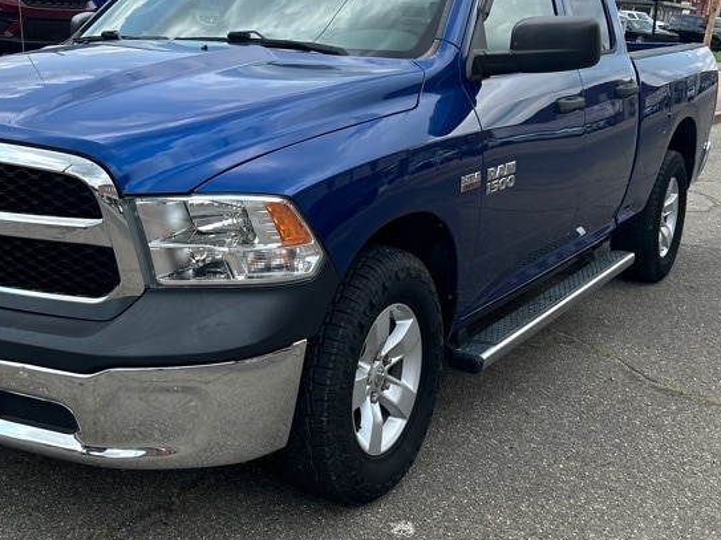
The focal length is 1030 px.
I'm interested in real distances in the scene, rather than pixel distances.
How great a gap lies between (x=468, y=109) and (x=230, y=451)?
4.82 ft

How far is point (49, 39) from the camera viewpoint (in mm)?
10962

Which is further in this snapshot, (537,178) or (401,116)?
(537,178)

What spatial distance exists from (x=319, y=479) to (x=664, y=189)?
3541 millimetres

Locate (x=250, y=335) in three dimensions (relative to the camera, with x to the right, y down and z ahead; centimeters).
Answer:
(-28, 16, 259)

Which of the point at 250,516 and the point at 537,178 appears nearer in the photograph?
the point at 250,516

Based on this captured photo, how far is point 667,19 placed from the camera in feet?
143

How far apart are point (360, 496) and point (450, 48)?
1.54m

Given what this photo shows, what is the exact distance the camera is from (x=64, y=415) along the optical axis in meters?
2.62

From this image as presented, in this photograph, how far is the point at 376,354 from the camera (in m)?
3.13

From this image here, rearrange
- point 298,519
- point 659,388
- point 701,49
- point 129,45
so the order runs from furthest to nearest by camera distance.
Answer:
point 701,49 → point 659,388 → point 129,45 → point 298,519

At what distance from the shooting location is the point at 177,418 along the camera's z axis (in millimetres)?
2600

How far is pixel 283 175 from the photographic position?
268 cm

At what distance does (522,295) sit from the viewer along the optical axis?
4.56m

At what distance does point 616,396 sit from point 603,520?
3.86 feet

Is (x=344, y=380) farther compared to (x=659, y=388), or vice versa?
(x=659, y=388)

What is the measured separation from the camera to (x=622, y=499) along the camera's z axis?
11.6 feet

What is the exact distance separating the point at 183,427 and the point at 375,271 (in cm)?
74

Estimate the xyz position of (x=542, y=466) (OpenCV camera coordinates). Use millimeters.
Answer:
(630, 689, 3730)

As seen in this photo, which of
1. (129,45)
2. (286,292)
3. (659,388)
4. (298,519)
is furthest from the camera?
(659,388)

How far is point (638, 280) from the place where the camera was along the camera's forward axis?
629 centimetres

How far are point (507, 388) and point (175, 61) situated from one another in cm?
202

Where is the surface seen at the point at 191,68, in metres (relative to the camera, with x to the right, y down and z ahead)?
(-0.54, -0.65, 3.29)
